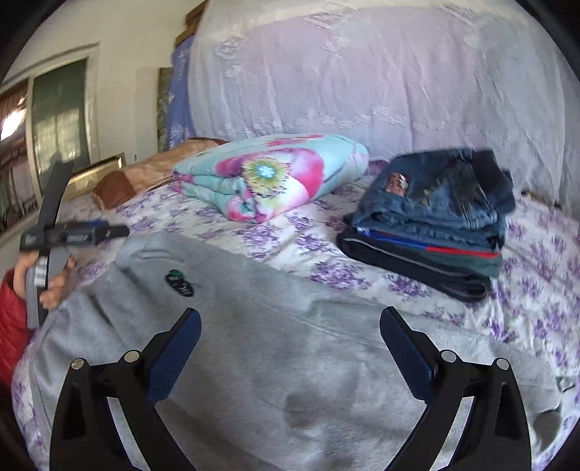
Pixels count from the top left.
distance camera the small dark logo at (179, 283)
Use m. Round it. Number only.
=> 0.24
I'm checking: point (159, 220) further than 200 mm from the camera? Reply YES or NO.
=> YES
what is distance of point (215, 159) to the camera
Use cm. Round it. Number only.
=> 46
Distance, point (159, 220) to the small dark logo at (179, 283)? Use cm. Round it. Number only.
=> 26
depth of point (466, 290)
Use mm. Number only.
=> 229
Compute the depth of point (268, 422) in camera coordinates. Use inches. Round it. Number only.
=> 5
